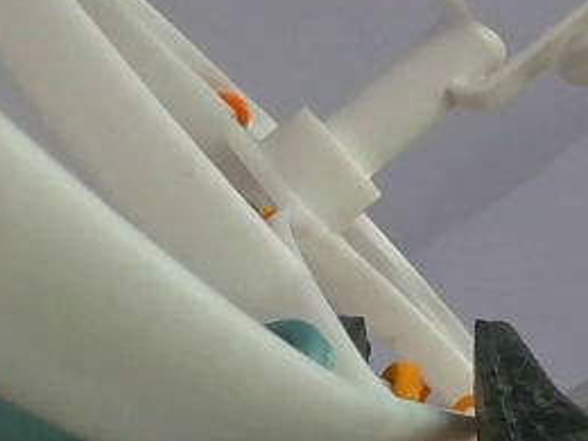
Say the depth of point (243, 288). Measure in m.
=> 0.124 meters
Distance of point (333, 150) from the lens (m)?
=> 0.171 meters
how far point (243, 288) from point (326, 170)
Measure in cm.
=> 5.2 centimeters
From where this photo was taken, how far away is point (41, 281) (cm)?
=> 6.9 centimeters
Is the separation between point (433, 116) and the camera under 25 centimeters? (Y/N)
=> Y
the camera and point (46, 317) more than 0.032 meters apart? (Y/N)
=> Y
